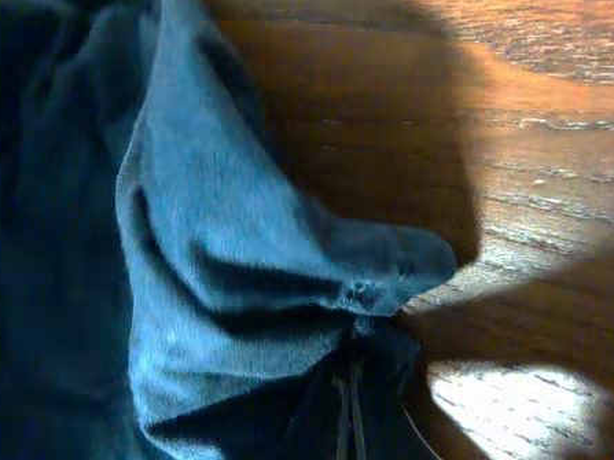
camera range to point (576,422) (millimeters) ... 65
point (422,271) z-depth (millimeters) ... 78
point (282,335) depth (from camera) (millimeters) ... 94
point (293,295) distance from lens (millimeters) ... 91
